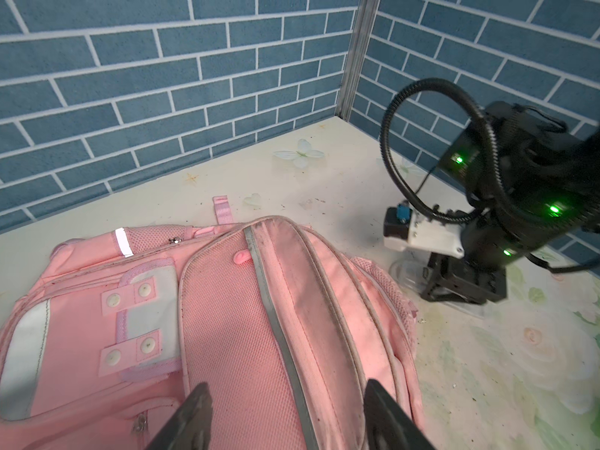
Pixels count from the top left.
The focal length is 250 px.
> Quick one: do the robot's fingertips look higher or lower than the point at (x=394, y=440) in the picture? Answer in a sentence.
The robot's fingertips are higher in the picture.
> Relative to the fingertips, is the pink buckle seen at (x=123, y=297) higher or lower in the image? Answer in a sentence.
The pink buckle seen at (x=123, y=297) is higher in the image.
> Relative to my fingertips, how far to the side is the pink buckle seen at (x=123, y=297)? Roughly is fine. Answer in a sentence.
The lateral move that lines the hand up with the pink buckle seen at (x=123, y=297) is 18 centimeters left.
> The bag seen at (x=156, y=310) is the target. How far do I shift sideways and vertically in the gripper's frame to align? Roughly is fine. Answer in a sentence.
To center the bag seen at (x=156, y=310) on the tool axis, the gripper moves 14 centimeters left and 9 centimeters down.
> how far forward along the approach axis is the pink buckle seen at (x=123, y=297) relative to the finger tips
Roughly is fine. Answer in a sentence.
The remaining forward travel before the fingers are even with the pink buckle seen at (x=123, y=297) is 17 centimeters.
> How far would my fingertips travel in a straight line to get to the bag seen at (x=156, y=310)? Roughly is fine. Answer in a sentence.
The bag seen at (x=156, y=310) sits 23 centimeters from the gripper's fingertips.
